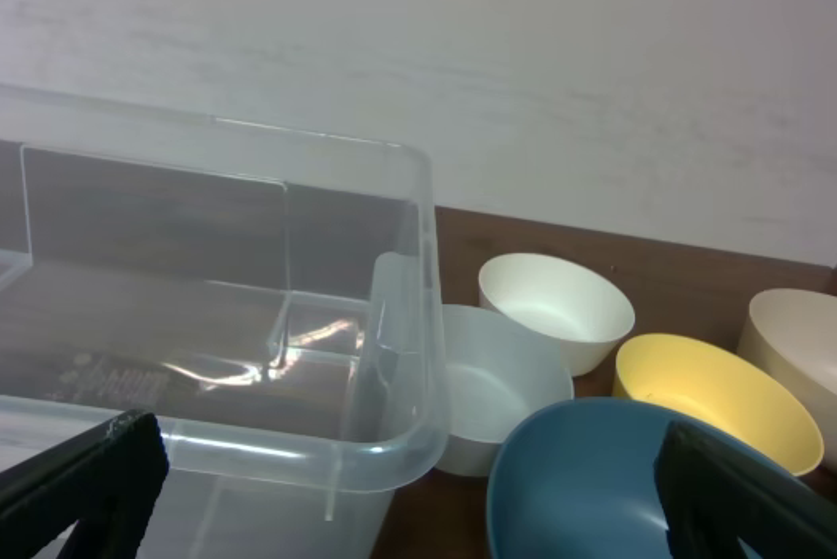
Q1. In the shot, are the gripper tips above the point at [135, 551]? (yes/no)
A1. yes

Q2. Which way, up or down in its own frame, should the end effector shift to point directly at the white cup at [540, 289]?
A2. down

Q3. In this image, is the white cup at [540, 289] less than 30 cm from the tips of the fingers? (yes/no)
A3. no

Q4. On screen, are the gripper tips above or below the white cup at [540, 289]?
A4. below

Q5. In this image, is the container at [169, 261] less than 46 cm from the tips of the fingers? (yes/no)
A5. yes

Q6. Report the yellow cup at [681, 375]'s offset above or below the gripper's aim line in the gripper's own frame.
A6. down by 15.2 cm

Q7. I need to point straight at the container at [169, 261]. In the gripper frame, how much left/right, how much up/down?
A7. left by 17.7 cm; down by 8.3 cm

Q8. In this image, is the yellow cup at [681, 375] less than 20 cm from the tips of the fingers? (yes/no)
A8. no

